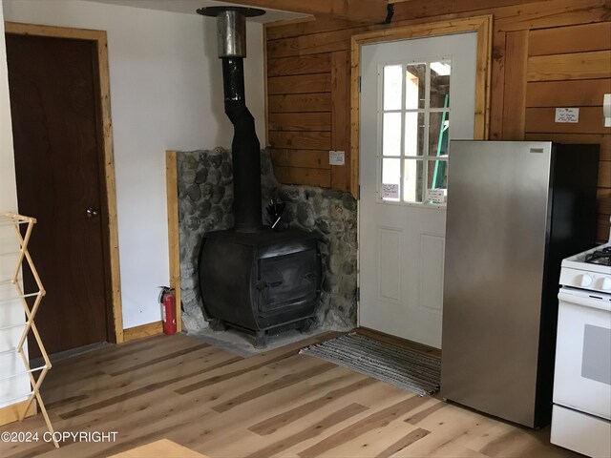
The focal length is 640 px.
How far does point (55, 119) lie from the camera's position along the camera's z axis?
13.1ft

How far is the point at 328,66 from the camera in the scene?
4.53 m

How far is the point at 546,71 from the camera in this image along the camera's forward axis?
338 cm

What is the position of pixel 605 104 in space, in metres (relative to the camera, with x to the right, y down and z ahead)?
(1.41, -0.58, 2.99)

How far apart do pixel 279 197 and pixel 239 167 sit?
60 centimetres

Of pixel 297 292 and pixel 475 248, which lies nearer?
pixel 475 248

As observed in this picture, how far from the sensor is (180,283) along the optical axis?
4.57m

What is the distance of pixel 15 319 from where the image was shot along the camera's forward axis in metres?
3.20

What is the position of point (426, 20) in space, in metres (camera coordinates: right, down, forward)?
(0.74, -1.28, 3.91)

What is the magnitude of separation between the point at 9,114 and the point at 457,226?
228cm

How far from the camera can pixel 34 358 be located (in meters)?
4.02

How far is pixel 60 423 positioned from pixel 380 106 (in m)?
2.69

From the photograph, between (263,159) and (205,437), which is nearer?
(205,437)

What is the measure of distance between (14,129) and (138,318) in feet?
4.91

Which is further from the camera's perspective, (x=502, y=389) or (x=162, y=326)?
(x=162, y=326)

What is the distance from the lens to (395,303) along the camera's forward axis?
434 cm

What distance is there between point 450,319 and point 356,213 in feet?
4.40

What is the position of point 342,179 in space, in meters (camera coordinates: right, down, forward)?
(0.26, -0.35, 4.55)

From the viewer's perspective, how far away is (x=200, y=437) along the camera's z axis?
10.1 feet

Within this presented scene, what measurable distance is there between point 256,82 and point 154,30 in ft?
3.05

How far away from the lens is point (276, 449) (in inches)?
116
